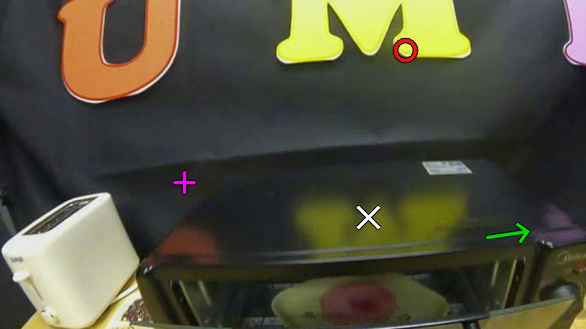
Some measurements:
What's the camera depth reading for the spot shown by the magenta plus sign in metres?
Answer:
Around 0.562 metres
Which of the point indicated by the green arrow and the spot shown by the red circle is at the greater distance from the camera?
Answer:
The spot shown by the red circle
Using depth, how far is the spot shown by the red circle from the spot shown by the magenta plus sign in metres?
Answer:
Around 0.440 metres
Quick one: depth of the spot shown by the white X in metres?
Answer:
Around 0.228 metres
